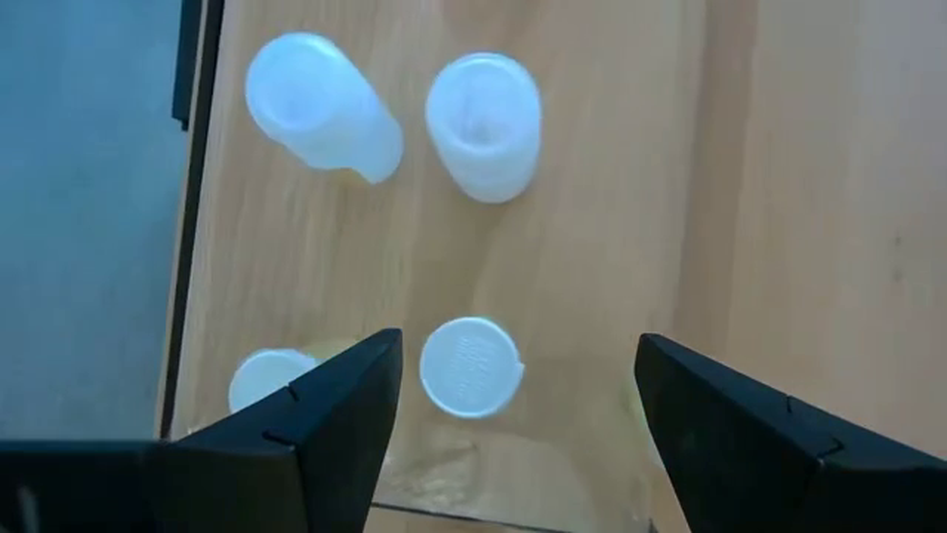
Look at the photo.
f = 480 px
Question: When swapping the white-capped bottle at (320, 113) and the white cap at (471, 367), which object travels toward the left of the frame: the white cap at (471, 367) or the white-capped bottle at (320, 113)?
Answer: the white cap

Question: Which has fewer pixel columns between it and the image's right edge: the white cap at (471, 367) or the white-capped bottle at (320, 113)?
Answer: the white cap

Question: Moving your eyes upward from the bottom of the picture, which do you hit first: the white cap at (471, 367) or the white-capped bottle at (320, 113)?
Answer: the white cap

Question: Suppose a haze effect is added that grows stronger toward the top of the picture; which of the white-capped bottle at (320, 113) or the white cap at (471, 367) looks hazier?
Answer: the white-capped bottle

